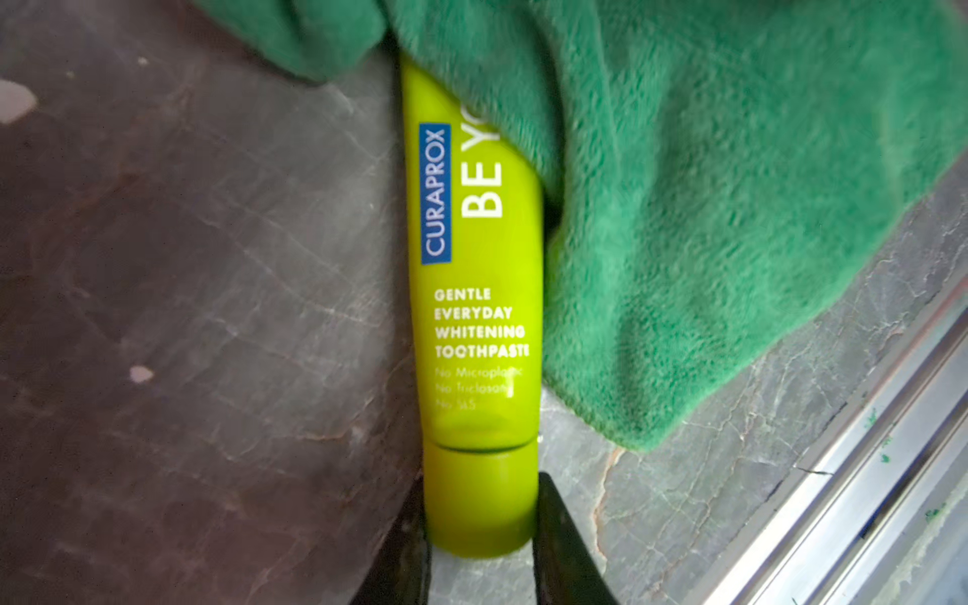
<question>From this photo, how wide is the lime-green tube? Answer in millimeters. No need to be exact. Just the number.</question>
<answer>32</answer>
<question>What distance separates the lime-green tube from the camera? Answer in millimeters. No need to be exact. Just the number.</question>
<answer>80</answer>
